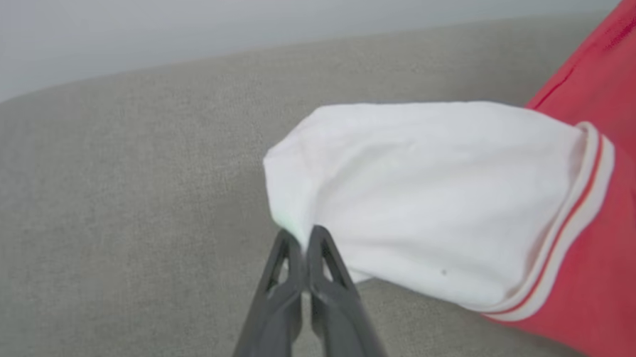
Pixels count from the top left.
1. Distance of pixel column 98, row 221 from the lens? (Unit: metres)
Estimated at 0.251 m.
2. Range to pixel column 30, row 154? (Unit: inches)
It's 11.5 in away.
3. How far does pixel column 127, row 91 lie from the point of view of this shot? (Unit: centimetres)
33.4 cm from the camera.
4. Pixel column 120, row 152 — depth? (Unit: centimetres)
It's 28.7 cm away.
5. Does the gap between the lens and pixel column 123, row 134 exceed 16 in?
no
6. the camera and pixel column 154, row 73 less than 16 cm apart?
no
